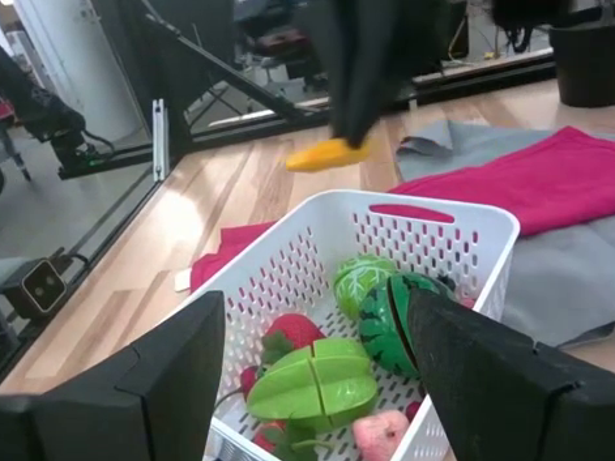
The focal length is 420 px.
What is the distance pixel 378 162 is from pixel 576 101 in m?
0.264

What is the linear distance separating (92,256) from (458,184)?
43.5 cm

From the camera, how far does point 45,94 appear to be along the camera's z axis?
75.0 cm

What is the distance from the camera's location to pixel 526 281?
0.323m

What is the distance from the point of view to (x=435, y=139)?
52.0cm

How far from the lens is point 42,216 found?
2880mm

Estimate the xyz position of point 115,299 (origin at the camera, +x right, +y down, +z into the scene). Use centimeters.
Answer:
(-19.8, 7.1, 42.2)

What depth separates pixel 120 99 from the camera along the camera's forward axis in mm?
3638

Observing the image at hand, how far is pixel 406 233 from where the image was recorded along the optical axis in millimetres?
286

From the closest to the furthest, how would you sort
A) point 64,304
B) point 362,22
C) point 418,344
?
point 418,344
point 362,22
point 64,304

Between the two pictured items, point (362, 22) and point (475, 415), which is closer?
point (475, 415)

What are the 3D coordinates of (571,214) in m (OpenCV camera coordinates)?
(0.215, -0.013, 0.361)

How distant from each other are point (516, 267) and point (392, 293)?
5.25 inches

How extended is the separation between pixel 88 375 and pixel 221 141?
741mm

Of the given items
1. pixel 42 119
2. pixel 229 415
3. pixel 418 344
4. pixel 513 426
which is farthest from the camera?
pixel 42 119

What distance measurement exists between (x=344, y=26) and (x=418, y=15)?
0.037 metres

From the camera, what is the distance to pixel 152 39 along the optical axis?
0.681m

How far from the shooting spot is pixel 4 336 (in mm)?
393

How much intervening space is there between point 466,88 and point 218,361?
706mm

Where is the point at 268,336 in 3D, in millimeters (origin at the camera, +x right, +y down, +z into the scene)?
(-27, 71, 285)

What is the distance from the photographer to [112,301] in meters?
0.421

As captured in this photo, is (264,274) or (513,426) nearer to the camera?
(513,426)
